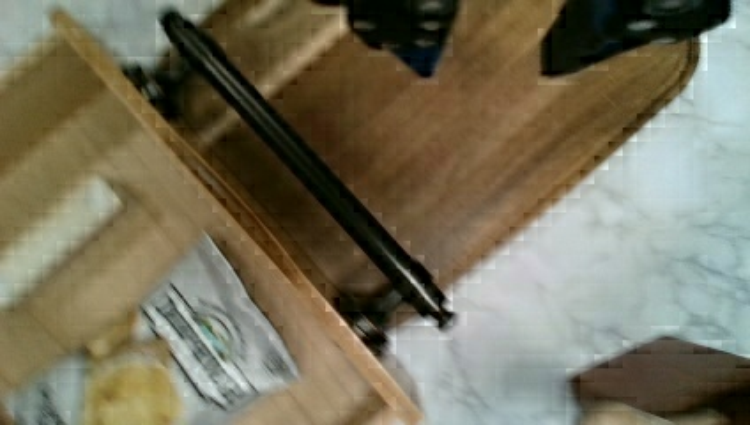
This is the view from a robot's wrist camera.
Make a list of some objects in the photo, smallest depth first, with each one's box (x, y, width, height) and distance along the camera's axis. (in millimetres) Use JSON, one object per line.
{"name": "dark brown block", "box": [571, 338, 179, 80], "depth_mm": 360}
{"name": "black cylindrical rod", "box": [161, 11, 292, 317], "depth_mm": 363}
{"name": "silver plastic packet", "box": [5, 236, 294, 189], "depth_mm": 388}
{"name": "wooden drawer", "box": [0, 12, 421, 413], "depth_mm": 426}
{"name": "wooden tray", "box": [180, 0, 519, 294], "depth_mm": 444}

